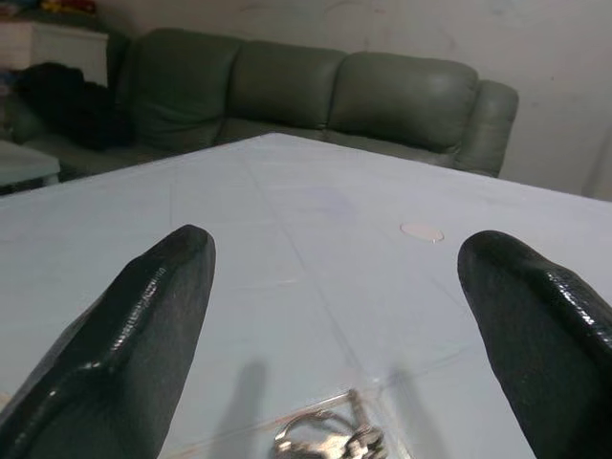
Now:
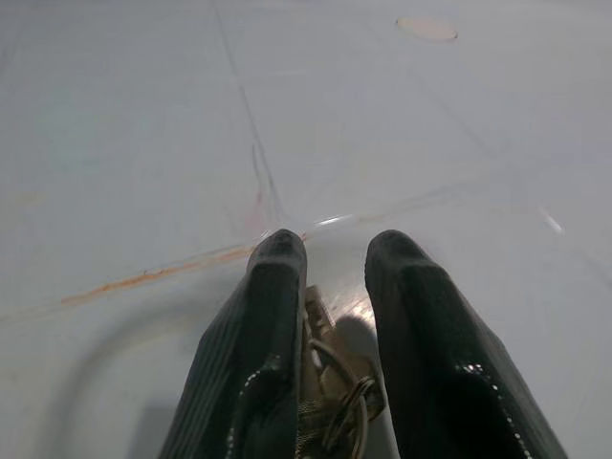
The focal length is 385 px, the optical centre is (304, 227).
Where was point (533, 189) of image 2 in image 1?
hidden
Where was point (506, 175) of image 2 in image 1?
hidden
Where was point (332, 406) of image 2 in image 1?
out of view
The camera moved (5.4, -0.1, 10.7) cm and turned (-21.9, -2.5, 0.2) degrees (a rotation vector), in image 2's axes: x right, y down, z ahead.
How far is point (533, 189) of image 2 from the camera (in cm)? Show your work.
Match in image 1: hidden, so can't triangulate
Estimated depth ≈ 17.3 cm
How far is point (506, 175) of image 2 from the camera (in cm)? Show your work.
Match in image 1: hidden, so can't triangulate
Estimated depth ≈ 17.8 cm
